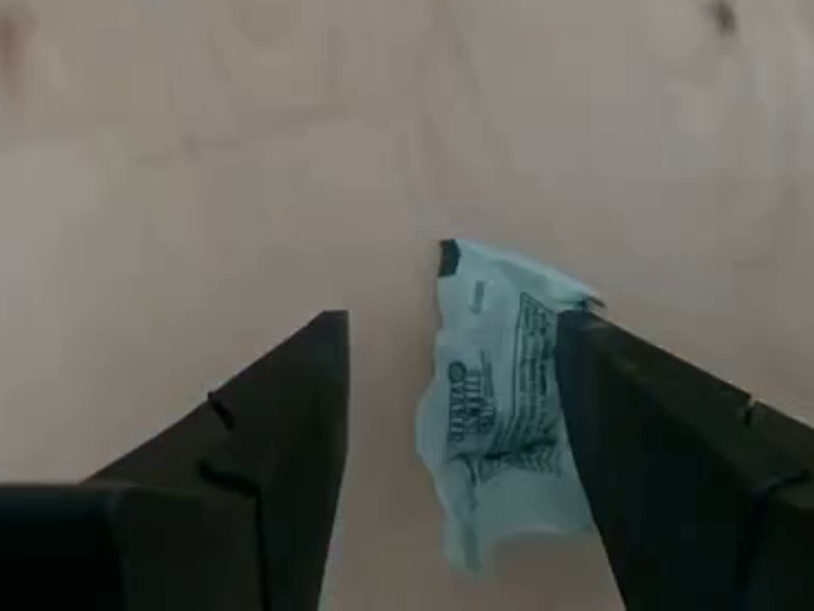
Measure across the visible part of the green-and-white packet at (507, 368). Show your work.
Physical size ≈ 4.6 cm
Edges: (502, 542), (511, 254)
Size in pixels = √((511 − 502)² + (542 − 254)²) = 288 px
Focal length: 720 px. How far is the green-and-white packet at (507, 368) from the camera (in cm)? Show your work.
Depth = focal length × physical size ÷ size in pixels = 720 × 4.6 ÷ 288 = 11.5 cm
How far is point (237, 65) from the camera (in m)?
0.138
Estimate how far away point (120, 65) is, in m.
0.140
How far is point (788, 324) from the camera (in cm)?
12.0
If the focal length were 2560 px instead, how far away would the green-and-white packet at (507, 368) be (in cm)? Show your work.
Depth = focal length × physical size ÷ size in pixels = 2560 × 4.6 ÷ 288 = 40.9 cm
